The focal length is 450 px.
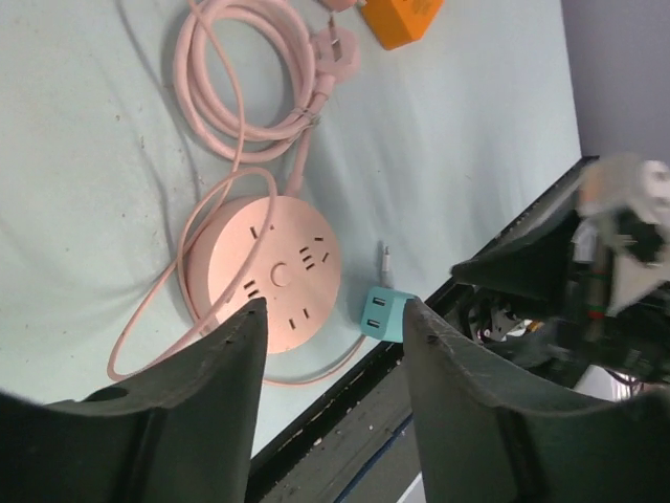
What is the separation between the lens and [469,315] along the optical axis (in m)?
0.47

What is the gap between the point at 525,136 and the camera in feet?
1.77

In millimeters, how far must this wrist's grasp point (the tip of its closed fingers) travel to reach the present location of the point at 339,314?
214

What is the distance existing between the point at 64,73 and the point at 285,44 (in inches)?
5.37

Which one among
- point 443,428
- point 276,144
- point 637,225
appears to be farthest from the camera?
point 276,144

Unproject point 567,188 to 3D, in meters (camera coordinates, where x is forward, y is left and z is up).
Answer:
(0.628, -0.328, 0.089)

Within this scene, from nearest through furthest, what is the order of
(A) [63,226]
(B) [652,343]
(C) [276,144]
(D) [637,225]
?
(D) [637,225]
(A) [63,226]
(B) [652,343]
(C) [276,144]

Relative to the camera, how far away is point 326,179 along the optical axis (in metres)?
0.34

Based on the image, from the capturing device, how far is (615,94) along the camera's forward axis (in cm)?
62.9

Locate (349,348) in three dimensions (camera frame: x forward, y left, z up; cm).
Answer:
(37.1, -1.2, -8.0)

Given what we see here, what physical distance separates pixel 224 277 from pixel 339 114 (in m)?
0.16

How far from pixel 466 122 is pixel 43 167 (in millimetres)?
376

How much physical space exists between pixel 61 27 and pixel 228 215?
0.12m

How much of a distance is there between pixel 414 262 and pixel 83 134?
0.28 m

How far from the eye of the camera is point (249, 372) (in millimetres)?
120

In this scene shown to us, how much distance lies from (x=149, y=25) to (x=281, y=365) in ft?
0.76

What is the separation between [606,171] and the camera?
235 mm

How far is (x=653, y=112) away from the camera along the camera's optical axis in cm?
60.7

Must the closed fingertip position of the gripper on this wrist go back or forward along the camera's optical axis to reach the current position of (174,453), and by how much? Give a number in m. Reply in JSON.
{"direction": "back", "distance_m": 0.082}

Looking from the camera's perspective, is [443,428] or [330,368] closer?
[443,428]

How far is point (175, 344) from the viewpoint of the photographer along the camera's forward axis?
0.27 m

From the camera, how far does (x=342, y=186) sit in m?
0.35

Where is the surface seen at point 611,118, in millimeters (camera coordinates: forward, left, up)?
(647, -403, 193)

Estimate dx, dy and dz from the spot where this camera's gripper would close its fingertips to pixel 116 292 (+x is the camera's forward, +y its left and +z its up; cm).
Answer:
(10.1, 12.1, -0.4)

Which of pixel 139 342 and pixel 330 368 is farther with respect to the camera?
pixel 330 368

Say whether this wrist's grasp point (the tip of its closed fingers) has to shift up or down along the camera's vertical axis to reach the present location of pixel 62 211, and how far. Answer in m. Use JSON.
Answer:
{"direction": "up", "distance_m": 0.040}
